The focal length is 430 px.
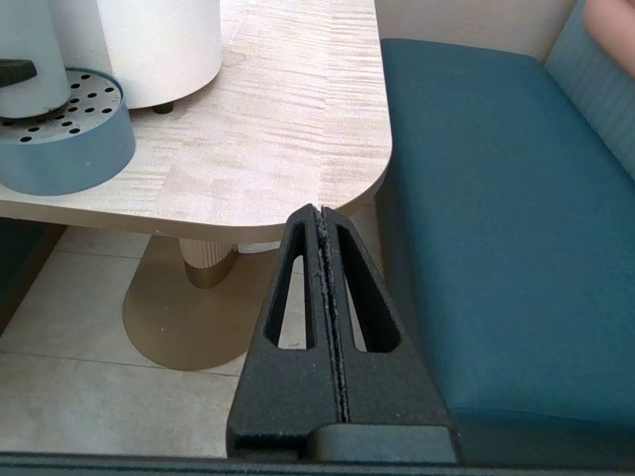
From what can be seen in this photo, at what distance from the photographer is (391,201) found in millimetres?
996

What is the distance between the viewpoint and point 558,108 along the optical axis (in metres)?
1.18

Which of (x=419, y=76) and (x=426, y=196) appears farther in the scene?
(x=419, y=76)

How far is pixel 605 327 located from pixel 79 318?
3.658 feet

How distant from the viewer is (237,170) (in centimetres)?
36.5

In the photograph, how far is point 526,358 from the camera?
642 mm

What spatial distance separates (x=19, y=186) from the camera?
30.1cm

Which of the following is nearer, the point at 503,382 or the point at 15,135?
the point at 15,135

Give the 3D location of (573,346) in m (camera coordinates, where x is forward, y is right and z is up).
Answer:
(0.666, 0.381, -0.163)

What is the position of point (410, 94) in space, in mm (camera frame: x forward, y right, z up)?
(1179, 249, 392)

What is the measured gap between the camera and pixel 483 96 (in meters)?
1.20

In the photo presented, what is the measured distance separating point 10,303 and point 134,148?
0.89 m

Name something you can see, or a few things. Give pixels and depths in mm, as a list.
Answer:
- tray (58, 151): 292 mm
- teal bench (514, 232): 829 mm

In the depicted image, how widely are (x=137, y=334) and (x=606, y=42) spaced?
1481 millimetres

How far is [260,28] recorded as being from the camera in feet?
1.96

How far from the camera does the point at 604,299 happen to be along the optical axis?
737 millimetres

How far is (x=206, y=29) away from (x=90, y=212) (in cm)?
21.6

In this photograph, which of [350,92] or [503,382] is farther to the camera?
[503,382]
